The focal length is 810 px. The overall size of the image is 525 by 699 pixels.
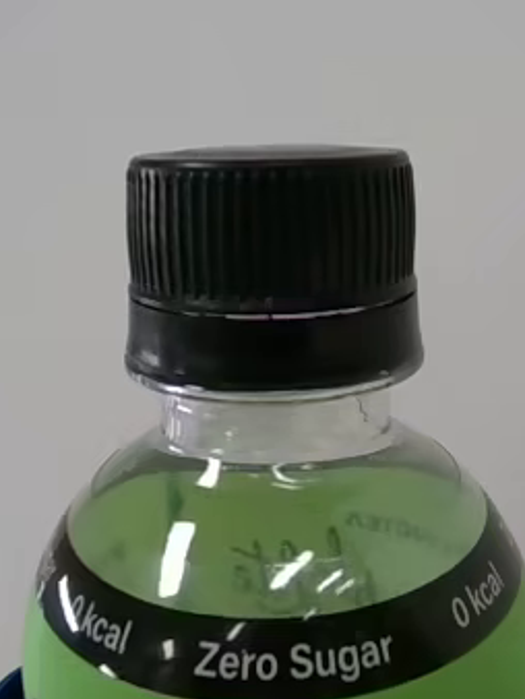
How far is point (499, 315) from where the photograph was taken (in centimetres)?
36.6

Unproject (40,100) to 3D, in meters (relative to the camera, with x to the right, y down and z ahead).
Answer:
(-0.118, -0.132, 0.440)

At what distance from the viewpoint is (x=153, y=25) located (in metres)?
0.409

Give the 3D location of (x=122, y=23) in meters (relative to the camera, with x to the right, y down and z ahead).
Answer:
(-0.070, -0.163, 0.415)

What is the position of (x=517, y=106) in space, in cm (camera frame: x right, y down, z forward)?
(11.0, -10.4, 34.8)

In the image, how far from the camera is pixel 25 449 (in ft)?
1.584

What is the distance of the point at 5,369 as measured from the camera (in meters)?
0.479

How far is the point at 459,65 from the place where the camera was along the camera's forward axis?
0.356 meters

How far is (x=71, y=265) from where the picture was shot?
449mm

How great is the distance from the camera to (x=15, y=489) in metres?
0.494

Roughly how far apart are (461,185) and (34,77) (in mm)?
235

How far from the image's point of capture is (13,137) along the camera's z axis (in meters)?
0.450

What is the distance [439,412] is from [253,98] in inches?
6.94

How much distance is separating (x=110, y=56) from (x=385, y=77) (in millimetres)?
145

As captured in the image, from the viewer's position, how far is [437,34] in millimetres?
358
